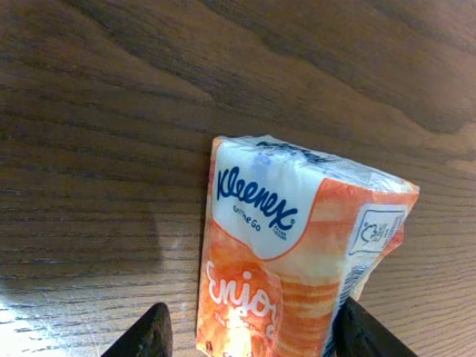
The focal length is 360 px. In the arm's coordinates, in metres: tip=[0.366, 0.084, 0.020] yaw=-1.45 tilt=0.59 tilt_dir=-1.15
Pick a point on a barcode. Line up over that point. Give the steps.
Barcode: at (356, 273)
Spot straight below the gripper: (242, 331)
Error right in the image ≈ 0.015 m
Error up in the image ≈ 0.022 m
Image right, in the arm's axes = (cos(yaw), sin(yaw)) = (cos(-1.45), sin(-1.45)) = (0.121, -0.993)
Image up, in the arm's axes = (-sin(yaw), cos(yaw)) = (0.993, 0.121)
Move = error right * image right + error up * image up = 0.015 * (0.121, -0.993) + 0.022 * (0.993, 0.121) = (0.024, -0.012) m
New position = tip + move = (0.366, 0.084) + (0.024, -0.012) = (0.390, 0.072) m
Distance to move = sqrt(0.024^2 + (-0.012)^2) = 0.027 m
Lined up to begin with (within 0.02 m)? 0.027 >= 0.02, so no
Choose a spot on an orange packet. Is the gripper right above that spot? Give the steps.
Orange packet: at (307, 211)
Spot straight below the gripper: (242, 331)
Error right in the image ≈ 0.005 m
Error up in the image ≈ 0.036 m
Image right, in the arm's axes = (cos(yaw), sin(yaw)) = (cos(-1.45), sin(-1.45)) = (0.121, -0.993)
Image up, in the arm's axes = (-sin(yaw), cos(yaw)) = (0.993, 0.121)
Move = error right * image right + error up * image up = 0.005 * (0.121, -0.993) + 0.036 * (0.993, 0.121) = (0.036, -0.001) m
New position = tip + move = (0.366, 0.084) + (0.036, -0.001) = (0.402, 0.083) m
Distance to move = sqrt(0.036^2 + (-0.001)^2) = 0.036 m
Lined up (within 0.02 m)? 0.036 >= 0.02, so no
